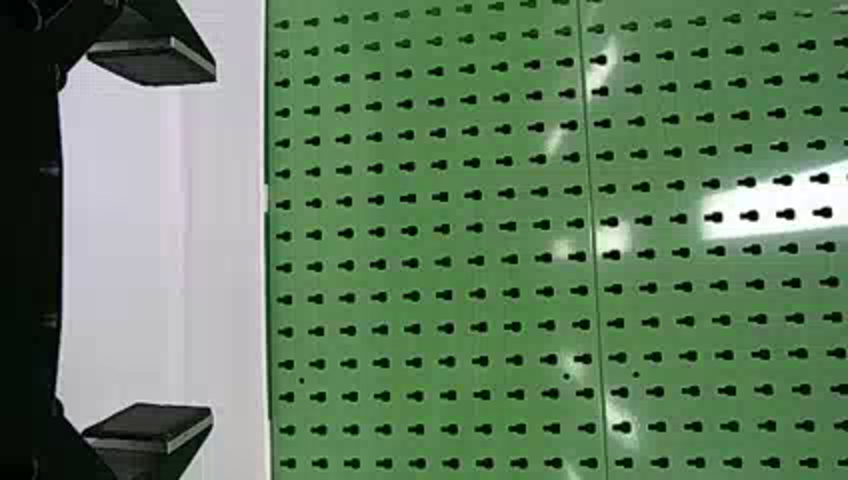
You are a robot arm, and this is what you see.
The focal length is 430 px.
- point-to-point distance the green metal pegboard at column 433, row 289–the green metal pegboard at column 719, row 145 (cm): 46.9
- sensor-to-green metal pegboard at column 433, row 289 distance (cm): 65.3
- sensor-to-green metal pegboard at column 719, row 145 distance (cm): 62.5
